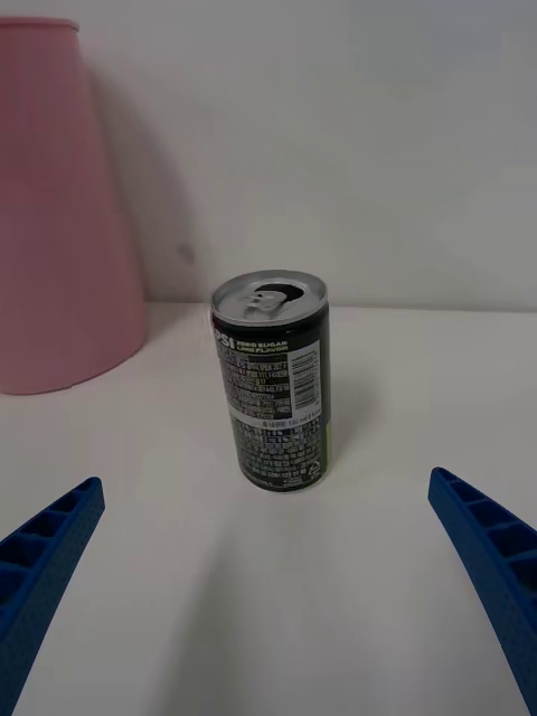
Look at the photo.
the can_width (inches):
2.0
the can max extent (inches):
4.4
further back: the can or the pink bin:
pink bin
